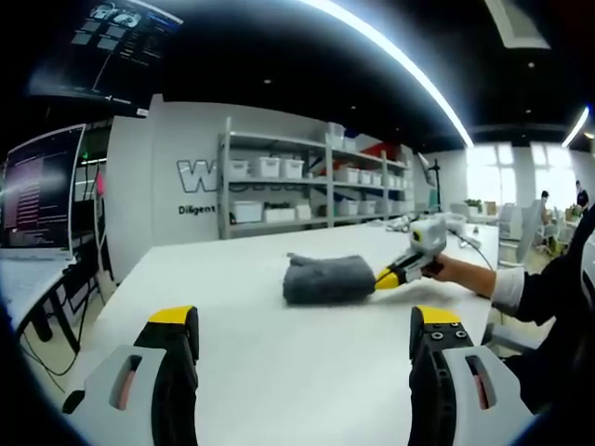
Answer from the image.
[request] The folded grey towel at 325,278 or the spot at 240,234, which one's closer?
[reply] the folded grey towel at 325,278
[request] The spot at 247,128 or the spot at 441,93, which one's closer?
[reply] the spot at 441,93
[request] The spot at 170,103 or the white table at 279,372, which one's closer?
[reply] the white table at 279,372
